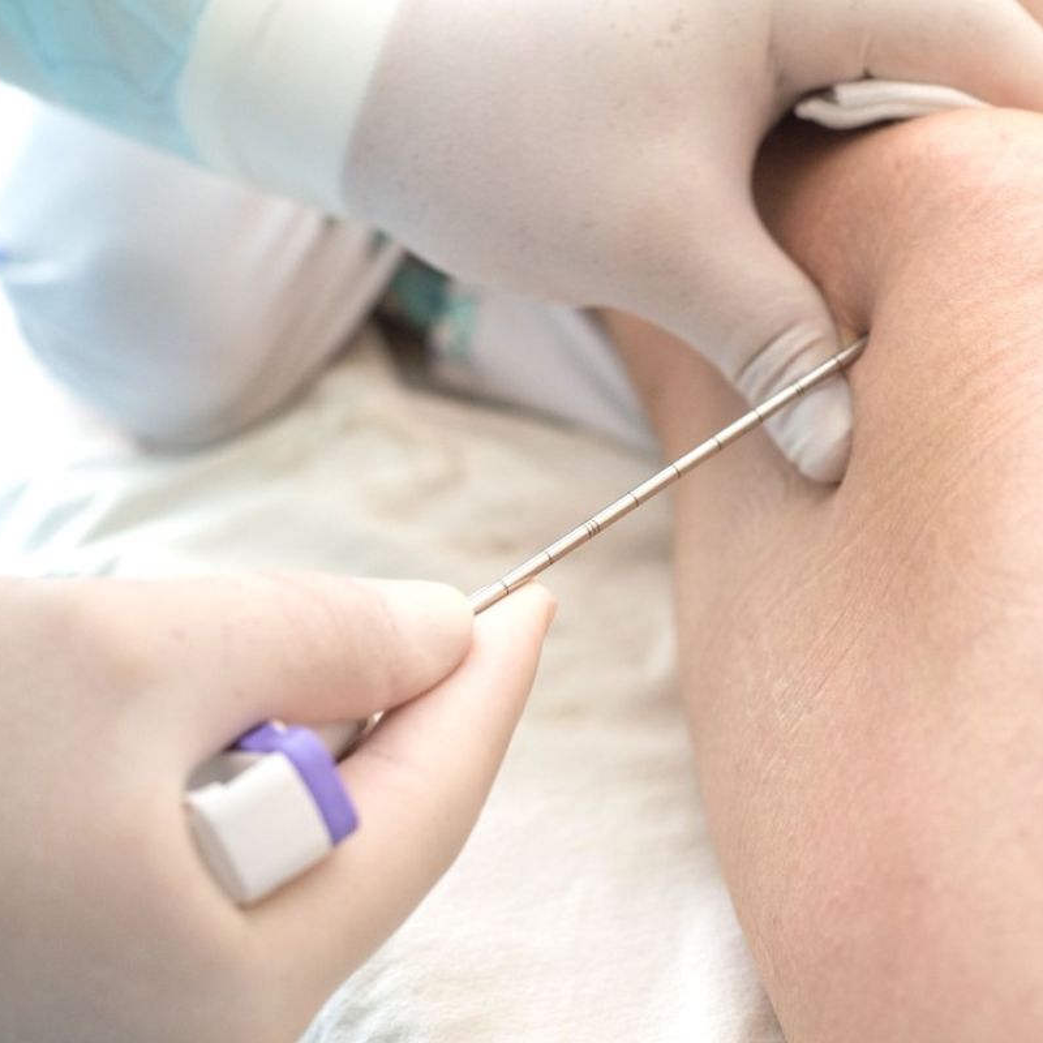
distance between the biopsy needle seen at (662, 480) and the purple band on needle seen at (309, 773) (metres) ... 0.10
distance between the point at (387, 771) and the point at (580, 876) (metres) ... 0.10
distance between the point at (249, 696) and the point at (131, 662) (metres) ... 0.02
